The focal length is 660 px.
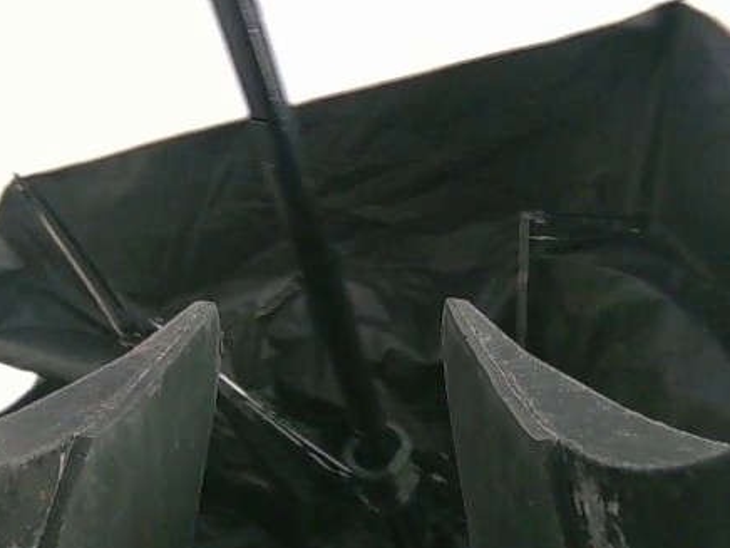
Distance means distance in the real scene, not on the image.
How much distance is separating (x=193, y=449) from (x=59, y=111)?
0.573m

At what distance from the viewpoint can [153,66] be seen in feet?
1.937

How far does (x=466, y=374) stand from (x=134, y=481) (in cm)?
5.8

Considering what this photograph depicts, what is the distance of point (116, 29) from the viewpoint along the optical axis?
0.584 m

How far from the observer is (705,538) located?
0.046 m

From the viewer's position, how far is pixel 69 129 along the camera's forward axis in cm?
60.5

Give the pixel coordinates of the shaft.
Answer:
(268, 99)

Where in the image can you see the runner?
(377, 454)

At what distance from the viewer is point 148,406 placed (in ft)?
0.319

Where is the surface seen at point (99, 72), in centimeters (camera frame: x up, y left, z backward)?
(18.6, 24.6, -59.3)

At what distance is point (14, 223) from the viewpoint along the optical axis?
0.442 meters

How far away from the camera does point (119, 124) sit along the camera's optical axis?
603 millimetres

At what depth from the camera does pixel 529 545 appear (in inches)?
3.14

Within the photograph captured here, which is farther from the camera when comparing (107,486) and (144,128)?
(144,128)

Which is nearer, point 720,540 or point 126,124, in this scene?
point 720,540

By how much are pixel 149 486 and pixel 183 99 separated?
0.550 m

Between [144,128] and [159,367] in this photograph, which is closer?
[159,367]

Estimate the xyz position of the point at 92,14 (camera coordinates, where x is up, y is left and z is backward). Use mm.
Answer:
(238, 249, -582)
